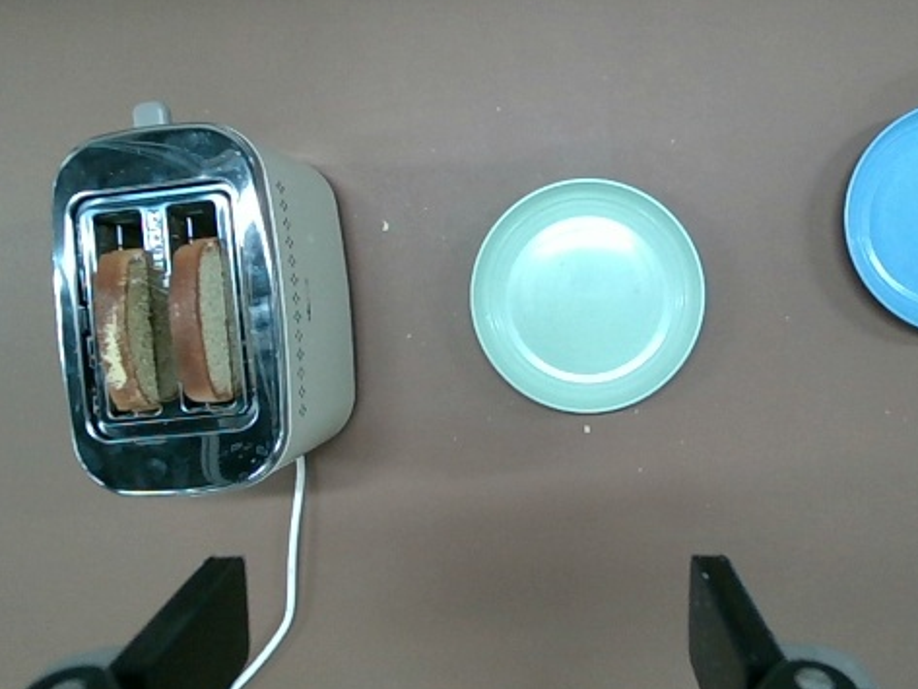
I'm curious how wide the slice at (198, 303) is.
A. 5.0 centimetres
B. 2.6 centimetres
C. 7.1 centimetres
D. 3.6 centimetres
D
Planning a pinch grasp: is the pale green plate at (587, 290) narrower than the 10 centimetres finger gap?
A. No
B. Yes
A
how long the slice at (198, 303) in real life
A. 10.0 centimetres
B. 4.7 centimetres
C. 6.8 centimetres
A
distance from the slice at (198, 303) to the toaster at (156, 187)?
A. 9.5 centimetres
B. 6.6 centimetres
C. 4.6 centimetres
A
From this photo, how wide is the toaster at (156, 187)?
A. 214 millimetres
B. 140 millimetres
A
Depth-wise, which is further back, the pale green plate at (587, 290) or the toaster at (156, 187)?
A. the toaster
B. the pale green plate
B
